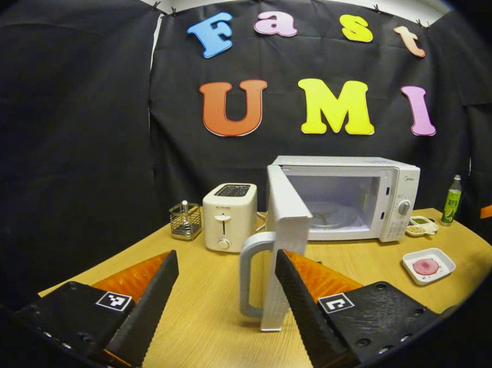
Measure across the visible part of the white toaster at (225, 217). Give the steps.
True span ≈ 12.4 cm
Edge pixels: (203, 217), (255, 217)
Span in the image = 255 - 203 = 52 px
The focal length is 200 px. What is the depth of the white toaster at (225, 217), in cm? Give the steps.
Distance = focal length · true span / span in the image = 200 · 12.4 / 52 = 47.7 cm
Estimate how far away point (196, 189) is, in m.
0.921
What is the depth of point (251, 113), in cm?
83.2
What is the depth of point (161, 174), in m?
0.927
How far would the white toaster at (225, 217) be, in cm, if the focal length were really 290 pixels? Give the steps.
Distance = focal length · true span / span in the image = 290 · 12.4 / 52 = 69.2 cm
